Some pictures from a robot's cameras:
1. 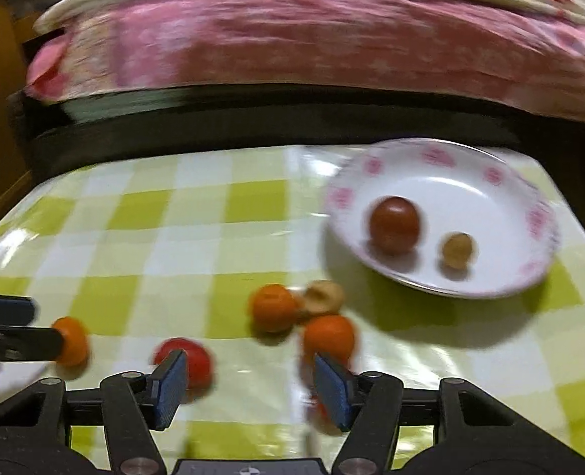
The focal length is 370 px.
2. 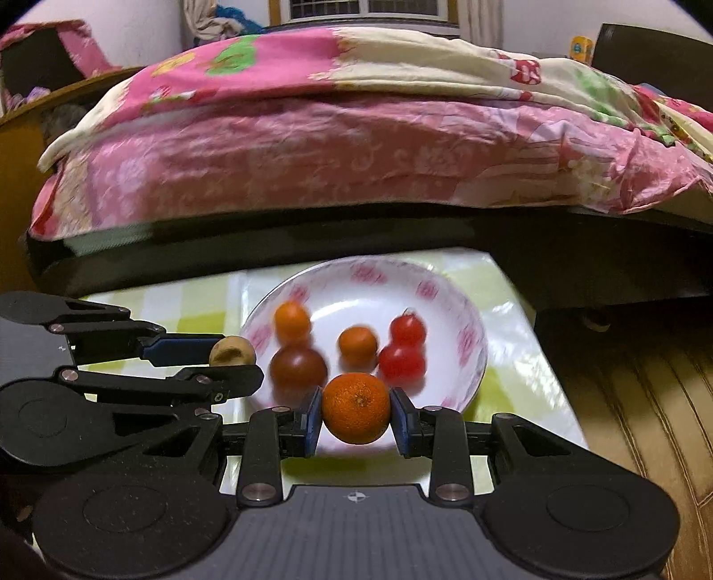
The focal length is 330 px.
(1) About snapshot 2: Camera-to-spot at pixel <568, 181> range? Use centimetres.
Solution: 29.5 centimetres
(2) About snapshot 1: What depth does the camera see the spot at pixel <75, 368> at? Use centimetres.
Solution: 20.6 centimetres
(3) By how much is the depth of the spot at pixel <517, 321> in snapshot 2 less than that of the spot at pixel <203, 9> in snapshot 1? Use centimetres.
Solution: 6.4 centimetres
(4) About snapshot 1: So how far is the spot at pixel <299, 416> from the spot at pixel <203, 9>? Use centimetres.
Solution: 37.8 centimetres
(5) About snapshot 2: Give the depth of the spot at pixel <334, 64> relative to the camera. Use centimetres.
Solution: 29.5 centimetres
